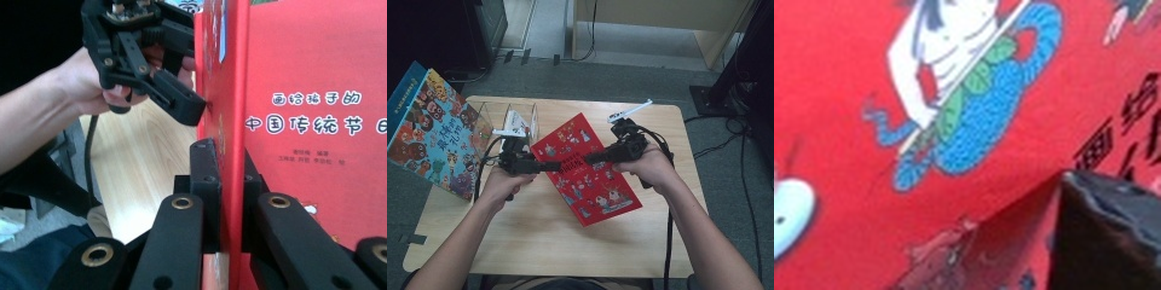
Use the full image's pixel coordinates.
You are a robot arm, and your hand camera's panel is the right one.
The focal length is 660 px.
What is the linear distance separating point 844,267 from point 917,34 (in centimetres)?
3.6

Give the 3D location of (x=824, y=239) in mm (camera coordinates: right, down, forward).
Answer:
(-19, 12, 84)

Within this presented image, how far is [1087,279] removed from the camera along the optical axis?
9.6cm

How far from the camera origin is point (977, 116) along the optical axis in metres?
0.085

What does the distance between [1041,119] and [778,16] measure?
1.67 inches

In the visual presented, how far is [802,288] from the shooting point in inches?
3.41

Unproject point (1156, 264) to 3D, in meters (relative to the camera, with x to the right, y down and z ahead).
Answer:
(0.021, 0.014, 0.082)

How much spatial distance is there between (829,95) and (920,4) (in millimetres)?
14

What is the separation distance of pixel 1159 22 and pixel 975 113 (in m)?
0.048

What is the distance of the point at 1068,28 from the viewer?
0.099m

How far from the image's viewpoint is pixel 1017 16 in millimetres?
82

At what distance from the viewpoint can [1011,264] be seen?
0.125 m

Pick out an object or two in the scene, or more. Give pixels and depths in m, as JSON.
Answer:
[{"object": "red book", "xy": [1002, 40], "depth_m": 0.082}]

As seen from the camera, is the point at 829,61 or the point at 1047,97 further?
the point at 1047,97

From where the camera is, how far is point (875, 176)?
0.252 feet

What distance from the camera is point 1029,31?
0.278ft
